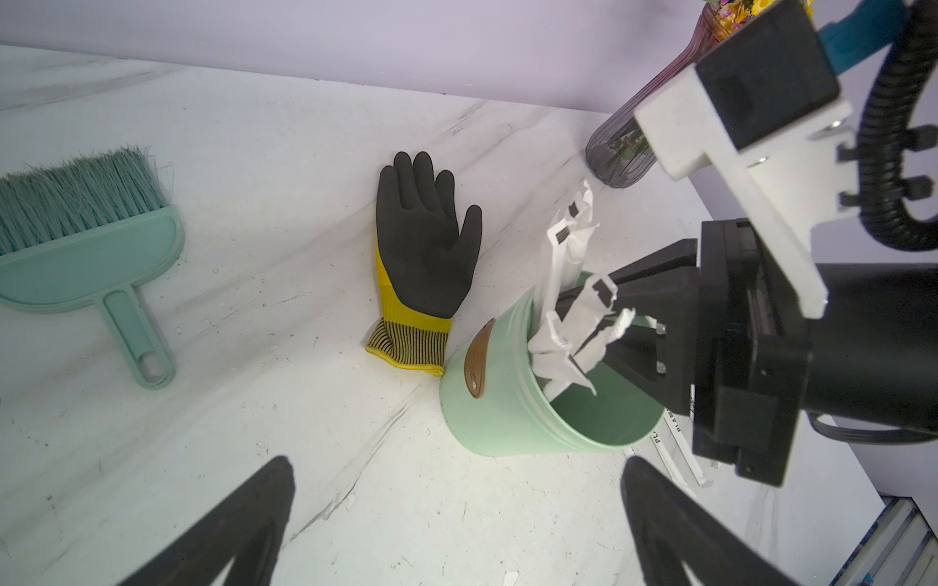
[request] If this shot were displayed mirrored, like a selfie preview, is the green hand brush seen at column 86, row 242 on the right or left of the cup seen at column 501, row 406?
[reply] Right.
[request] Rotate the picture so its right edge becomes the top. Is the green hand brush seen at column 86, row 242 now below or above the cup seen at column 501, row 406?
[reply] Below.
